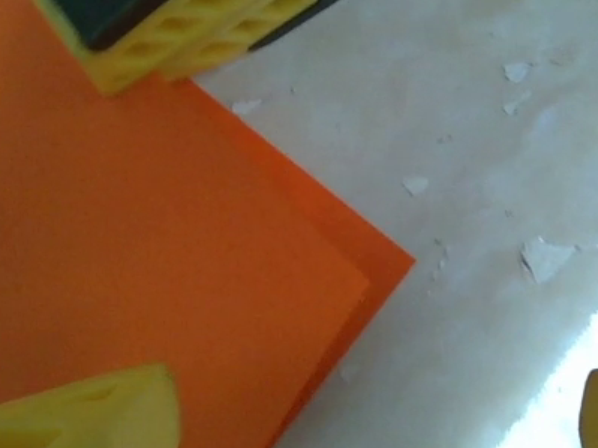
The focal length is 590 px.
1. From the tips of the fingers, how far is it to the partly orange-red paper sheet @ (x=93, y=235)? Reply in plain English.
The separation between the fingertips and the partly orange-red paper sheet measures 10.2 centimeters.
